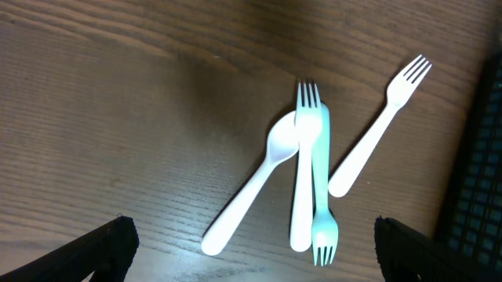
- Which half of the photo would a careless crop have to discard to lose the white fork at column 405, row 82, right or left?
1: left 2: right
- 2
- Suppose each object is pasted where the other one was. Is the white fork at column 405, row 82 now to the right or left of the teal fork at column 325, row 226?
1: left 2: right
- 1
